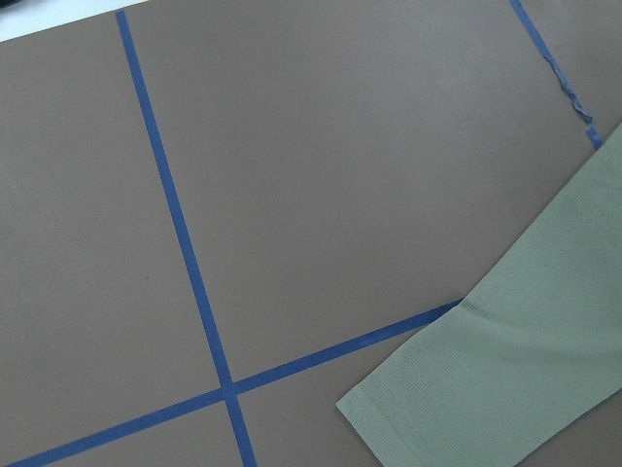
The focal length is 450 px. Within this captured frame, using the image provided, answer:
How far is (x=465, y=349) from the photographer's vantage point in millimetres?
377

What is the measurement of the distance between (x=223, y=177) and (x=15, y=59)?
246mm

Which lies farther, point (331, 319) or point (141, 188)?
point (141, 188)

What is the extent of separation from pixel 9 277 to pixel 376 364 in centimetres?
32.1

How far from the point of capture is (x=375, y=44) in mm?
460

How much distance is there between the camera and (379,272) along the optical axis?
395mm

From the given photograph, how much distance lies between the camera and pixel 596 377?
374 mm

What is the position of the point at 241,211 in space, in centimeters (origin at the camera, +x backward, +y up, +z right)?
(-40.7, 2.2, -6.3)

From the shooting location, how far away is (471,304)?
388 millimetres

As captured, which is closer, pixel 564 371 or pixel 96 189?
pixel 564 371

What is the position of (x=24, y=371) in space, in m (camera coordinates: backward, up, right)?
(-0.365, -0.110, -0.233)

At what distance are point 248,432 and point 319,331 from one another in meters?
0.097

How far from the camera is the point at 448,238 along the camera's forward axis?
405mm

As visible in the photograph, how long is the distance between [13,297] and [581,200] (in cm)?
51.1

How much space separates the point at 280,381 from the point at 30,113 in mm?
343

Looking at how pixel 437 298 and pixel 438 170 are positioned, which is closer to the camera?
pixel 437 298

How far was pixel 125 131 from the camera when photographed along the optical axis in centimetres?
42.6

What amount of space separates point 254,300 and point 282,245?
0.053 meters

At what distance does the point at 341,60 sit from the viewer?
453 millimetres

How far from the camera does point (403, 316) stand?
0.385 meters

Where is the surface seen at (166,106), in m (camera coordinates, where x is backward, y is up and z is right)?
(-0.434, 0.124, -0.139)
